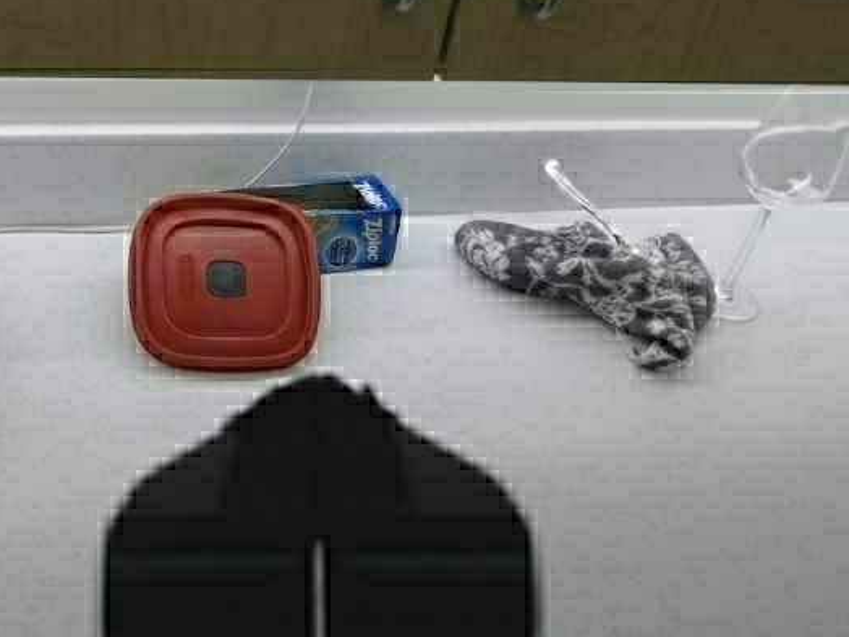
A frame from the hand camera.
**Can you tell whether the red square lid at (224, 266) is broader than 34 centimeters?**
no

